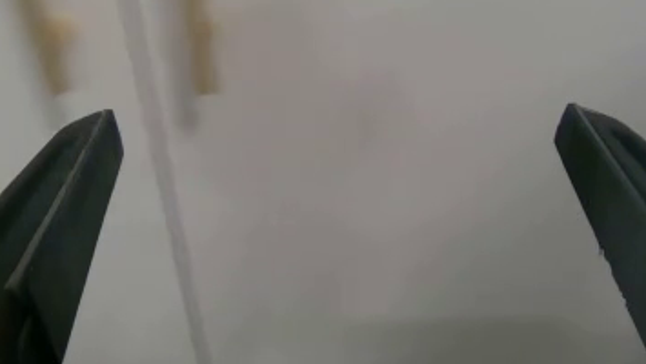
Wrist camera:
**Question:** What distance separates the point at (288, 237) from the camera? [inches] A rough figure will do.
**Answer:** 17 inches.

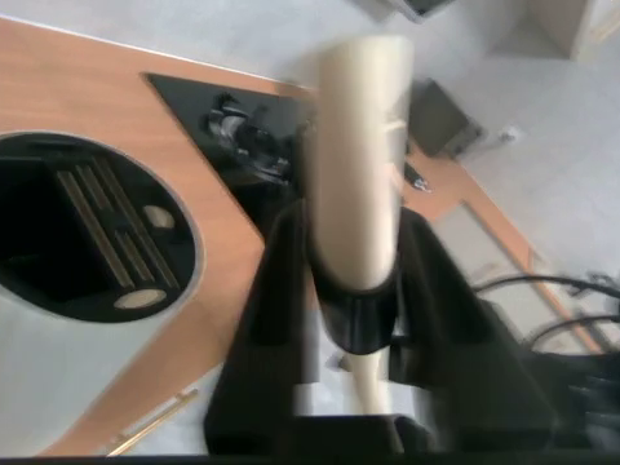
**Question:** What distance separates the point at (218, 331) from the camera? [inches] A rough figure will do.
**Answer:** 21 inches.

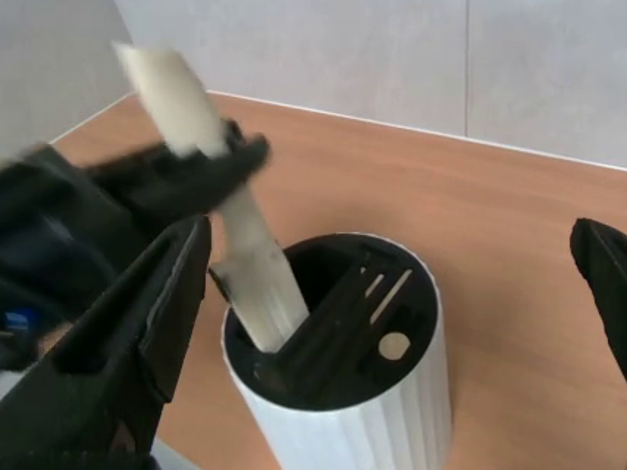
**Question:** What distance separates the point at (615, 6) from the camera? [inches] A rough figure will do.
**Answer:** 21 inches.

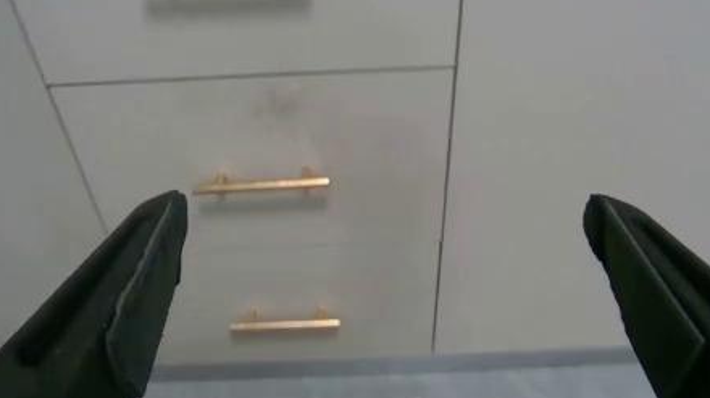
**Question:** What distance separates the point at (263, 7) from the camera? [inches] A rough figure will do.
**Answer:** 20 inches.

